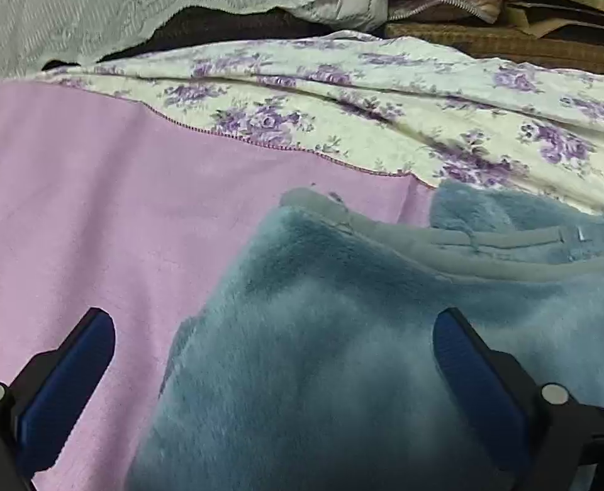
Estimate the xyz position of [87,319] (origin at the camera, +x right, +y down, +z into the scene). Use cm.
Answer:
(-6.1, 2.3, 9.8)

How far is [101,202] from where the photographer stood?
22.5 cm

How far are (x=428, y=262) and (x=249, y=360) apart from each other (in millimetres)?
74

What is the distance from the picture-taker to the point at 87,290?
18.0 cm

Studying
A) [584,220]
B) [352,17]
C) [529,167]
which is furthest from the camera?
[352,17]

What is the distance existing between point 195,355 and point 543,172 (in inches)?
9.30

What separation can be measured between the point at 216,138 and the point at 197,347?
0.20 metres

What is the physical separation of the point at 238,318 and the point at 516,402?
8.3 cm

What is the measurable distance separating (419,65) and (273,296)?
0.25m

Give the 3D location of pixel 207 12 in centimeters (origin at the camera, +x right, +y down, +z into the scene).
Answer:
(-11.6, -29.3, 41.6)

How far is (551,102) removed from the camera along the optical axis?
0.25 meters

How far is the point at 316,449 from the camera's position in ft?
0.33

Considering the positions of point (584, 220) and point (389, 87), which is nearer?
point (584, 220)

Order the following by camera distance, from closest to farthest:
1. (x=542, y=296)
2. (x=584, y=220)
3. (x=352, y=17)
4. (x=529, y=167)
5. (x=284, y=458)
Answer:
(x=284, y=458) → (x=542, y=296) → (x=584, y=220) → (x=529, y=167) → (x=352, y=17)

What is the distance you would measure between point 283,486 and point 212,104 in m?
0.28

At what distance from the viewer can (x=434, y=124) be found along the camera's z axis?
24.9cm

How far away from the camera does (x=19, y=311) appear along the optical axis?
0.544 feet

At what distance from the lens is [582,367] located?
0.10 meters

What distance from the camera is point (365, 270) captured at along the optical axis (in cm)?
13.5

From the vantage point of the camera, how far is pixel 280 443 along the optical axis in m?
0.10

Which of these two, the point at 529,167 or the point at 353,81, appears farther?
the point at 353,81

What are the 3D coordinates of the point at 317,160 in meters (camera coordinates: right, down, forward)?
(0.010, -0.055, 0.246)

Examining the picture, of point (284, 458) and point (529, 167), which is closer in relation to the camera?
point (284, 458)
